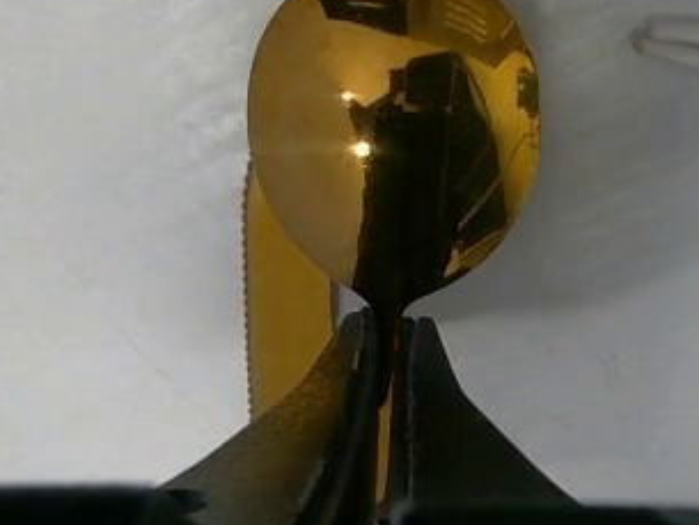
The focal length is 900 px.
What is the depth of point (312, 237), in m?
0.126
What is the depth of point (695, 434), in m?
0.172
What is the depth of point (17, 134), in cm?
14.0
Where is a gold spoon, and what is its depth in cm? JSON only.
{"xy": [393, 85], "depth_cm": 11.9}
